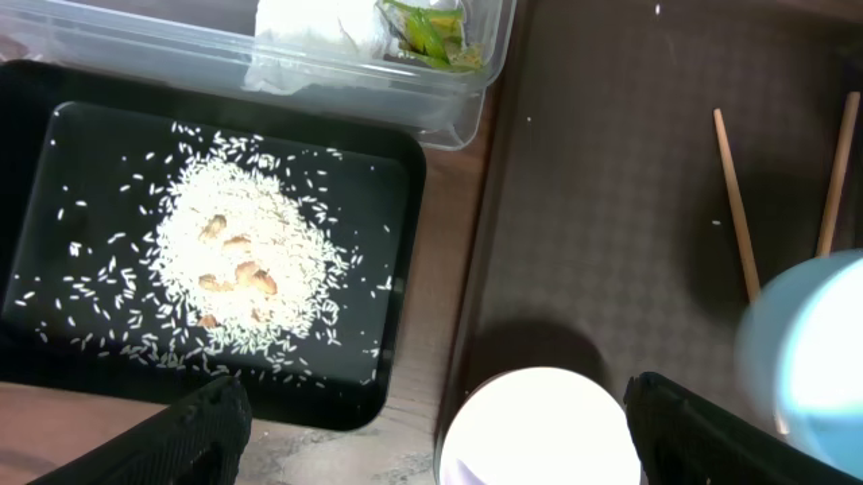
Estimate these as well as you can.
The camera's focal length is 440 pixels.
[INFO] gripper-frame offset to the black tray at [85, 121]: 242 mm left, 16 mm up and 236 mm forward.
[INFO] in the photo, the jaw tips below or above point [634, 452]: Above.
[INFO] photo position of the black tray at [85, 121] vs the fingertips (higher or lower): Higher.
